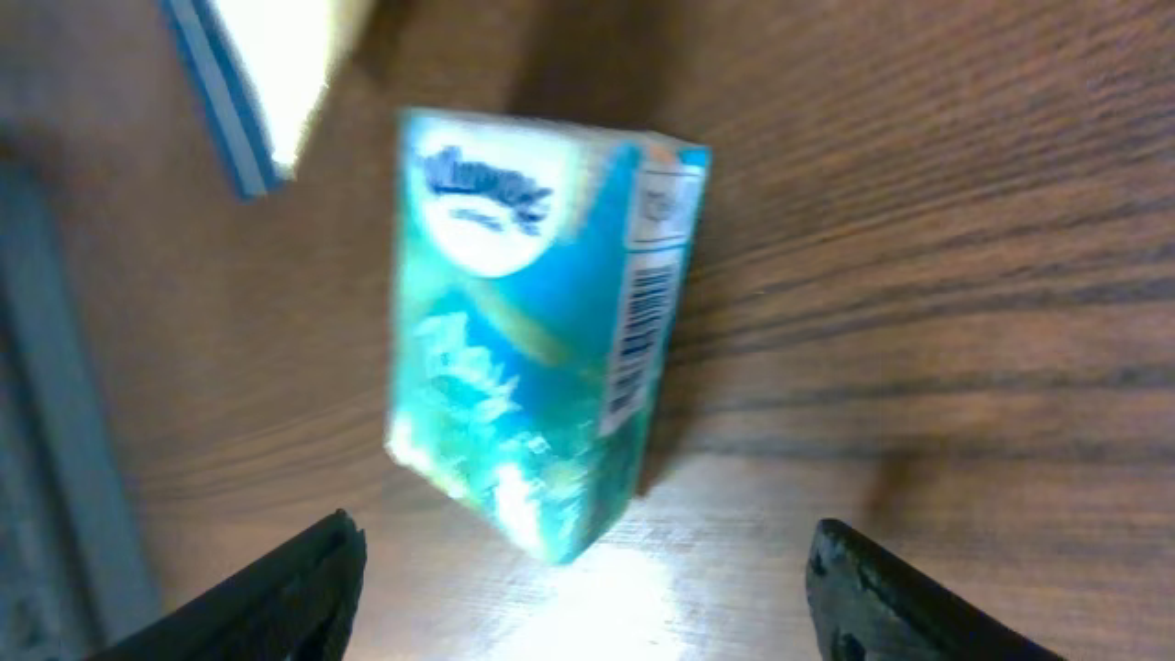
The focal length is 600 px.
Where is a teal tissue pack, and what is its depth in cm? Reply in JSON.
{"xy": [548, 208], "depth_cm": 9.2}
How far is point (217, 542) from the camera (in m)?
0.281
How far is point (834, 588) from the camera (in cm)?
8.5
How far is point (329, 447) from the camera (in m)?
0.202
